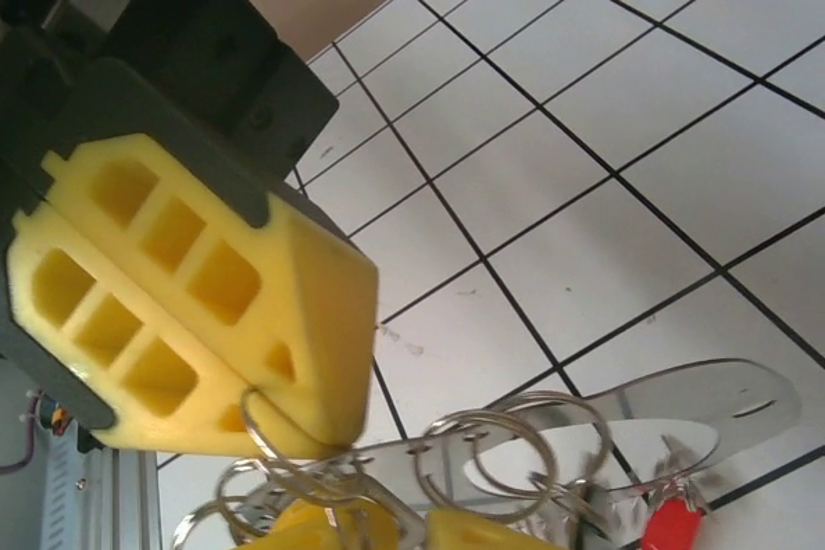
- red tag (x, y): (x=672, y=535)
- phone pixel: Phone not visible
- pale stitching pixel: No pale stitching in view
